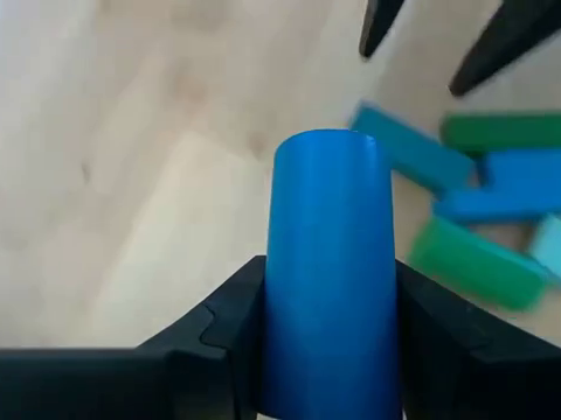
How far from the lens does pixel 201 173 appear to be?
21.8 centimetres

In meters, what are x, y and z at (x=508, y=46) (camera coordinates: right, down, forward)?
(0.098, -0.070, 0.160)

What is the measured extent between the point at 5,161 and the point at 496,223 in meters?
0.284

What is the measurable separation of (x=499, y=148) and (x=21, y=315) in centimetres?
27.7

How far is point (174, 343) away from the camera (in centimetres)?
6.1

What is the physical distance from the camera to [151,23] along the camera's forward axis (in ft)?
0.800

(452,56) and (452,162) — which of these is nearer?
(452,162)

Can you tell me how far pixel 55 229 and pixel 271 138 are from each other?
0.427 ft

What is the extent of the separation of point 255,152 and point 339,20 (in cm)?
11.1

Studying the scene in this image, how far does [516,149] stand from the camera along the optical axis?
218 mm

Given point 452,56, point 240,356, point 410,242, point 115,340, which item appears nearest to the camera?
point 240,356

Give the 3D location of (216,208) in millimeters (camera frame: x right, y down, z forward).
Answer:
(-36, -1, 213)

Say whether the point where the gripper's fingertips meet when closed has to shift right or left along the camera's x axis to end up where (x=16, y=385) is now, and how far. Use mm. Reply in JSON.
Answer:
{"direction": "left", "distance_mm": 36}

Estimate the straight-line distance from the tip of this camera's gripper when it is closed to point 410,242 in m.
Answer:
0.121

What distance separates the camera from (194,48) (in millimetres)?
240

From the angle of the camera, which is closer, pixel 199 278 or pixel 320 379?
pixel 320 379

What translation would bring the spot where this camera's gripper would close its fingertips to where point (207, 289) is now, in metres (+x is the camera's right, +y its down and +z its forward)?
(-0.050, 0.022, 0.092)

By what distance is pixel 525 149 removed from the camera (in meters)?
0.218

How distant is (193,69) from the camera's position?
0.236 m

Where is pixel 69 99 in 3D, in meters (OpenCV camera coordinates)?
(-0.126, -0.066, 0.227)

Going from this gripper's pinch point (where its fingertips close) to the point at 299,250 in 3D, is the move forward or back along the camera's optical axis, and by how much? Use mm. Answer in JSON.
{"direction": "back", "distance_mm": 25}

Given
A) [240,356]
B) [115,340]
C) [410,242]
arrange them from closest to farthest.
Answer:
[240,356]
[115,340]
[410,242]

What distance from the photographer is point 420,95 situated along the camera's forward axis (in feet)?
0.784

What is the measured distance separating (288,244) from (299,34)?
0.664ft

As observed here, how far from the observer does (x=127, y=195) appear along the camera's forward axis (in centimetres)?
21.3

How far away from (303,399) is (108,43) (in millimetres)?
244
